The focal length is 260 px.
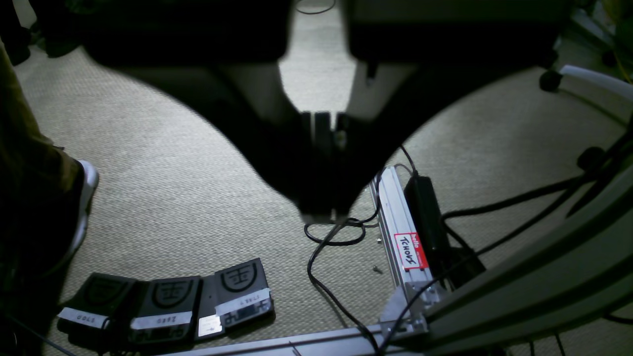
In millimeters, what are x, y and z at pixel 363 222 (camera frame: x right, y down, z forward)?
(112, 103, 630)

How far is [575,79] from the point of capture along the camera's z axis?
41.19 inches

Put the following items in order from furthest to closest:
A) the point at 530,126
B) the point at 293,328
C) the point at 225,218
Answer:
the point at 530,126
the point at 225,218
the point at 293,328

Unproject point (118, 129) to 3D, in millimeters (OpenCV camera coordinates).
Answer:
(-569, -142, 775)

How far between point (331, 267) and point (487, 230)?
38.2cm

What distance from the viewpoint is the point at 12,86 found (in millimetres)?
426

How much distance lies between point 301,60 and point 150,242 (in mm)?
786

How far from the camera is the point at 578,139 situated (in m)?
0.834

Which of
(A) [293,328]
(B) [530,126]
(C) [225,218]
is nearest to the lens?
(A) [293,328]

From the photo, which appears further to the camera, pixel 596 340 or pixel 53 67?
pixel 53 67

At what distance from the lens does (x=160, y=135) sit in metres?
0.768

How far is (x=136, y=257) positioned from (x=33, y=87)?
809mm

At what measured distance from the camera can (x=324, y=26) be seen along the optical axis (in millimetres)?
1167

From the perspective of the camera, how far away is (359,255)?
579 mm

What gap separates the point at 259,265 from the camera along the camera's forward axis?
53.6cm

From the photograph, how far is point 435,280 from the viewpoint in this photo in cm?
45.5

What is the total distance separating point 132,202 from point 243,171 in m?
0.258

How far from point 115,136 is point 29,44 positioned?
2.597 feet

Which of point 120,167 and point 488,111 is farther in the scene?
point 488,111

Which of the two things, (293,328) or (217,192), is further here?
(217,192)

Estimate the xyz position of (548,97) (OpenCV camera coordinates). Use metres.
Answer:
(0.828, -0.291, 0.961)

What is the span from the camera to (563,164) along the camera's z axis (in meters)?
0.767

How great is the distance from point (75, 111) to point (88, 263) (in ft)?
1.735
